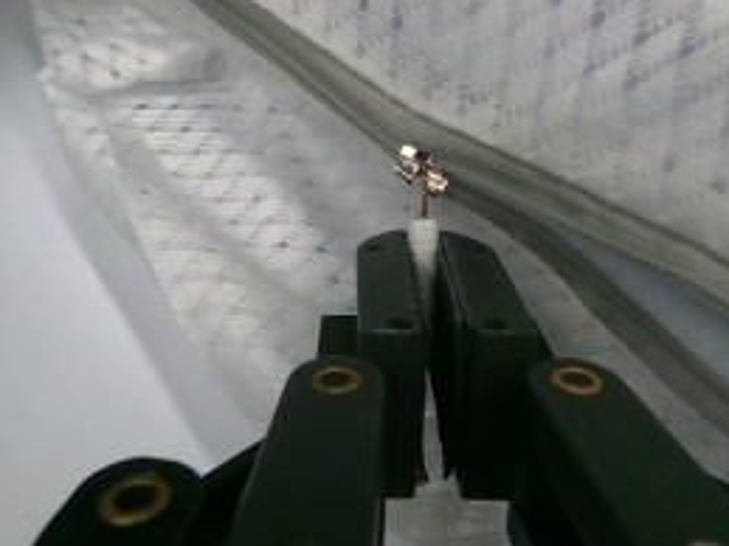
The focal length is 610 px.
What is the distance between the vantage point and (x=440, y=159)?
98mm

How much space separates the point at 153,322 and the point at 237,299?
35 millimetres

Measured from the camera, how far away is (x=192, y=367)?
0.452 ft

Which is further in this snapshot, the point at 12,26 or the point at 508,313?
the point at 12,26

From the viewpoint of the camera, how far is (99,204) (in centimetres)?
14.8

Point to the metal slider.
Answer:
[420, 170]

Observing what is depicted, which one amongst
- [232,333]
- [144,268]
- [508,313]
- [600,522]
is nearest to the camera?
[600,522]

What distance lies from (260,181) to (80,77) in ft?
0.190

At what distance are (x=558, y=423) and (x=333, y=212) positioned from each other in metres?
0.072

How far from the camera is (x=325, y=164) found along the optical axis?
12.4 cm

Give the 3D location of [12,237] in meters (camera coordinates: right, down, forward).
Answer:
(-0.086, -0.009, 0.149)

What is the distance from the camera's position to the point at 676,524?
0.048 metres

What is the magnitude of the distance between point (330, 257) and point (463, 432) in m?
0.053

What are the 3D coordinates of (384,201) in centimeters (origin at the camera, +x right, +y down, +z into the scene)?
(0.4, -1.4, 11.7)

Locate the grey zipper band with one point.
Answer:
(558, 212)

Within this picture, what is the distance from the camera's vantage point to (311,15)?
10.2 centimetres

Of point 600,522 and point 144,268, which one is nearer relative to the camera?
point 600,522

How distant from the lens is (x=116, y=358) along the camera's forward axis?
13.9 cm

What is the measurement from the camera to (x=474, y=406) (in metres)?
0.073
